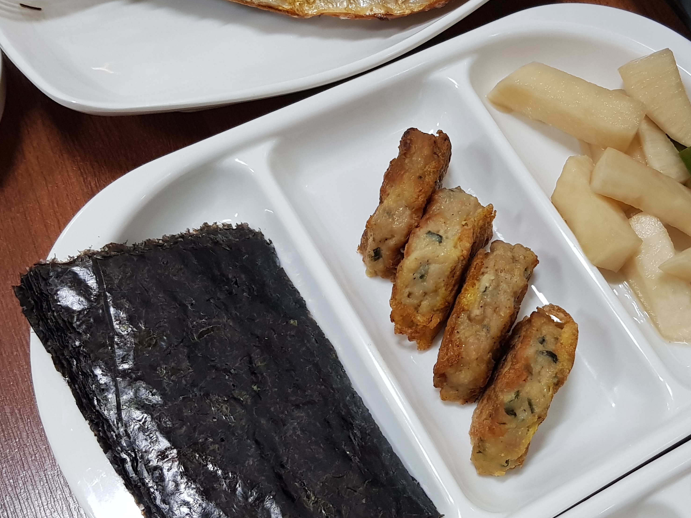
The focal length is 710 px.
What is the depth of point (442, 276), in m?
0.25
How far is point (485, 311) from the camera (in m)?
0.25
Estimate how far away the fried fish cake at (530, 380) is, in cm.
24.8
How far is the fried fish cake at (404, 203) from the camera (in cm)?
27.1
